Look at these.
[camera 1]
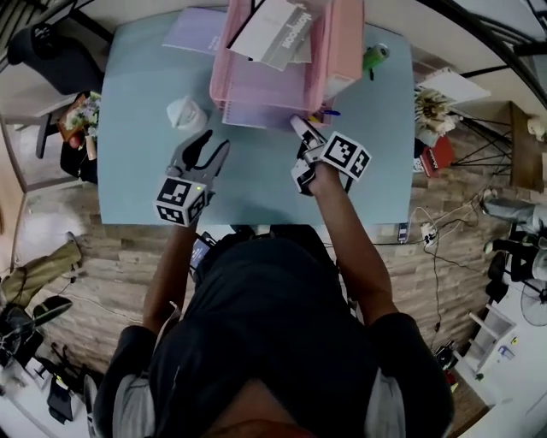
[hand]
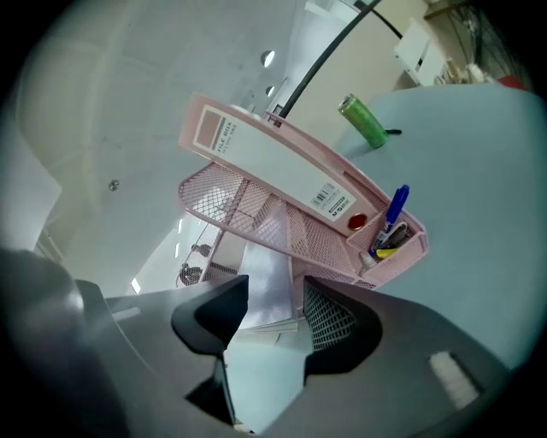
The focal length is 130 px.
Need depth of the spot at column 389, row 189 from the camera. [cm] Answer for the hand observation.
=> 20.9
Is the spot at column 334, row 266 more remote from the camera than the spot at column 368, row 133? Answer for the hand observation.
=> no
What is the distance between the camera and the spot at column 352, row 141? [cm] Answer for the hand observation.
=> 38.3
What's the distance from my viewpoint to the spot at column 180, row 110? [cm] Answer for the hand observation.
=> 232.1
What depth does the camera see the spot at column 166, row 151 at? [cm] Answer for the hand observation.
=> 260.0
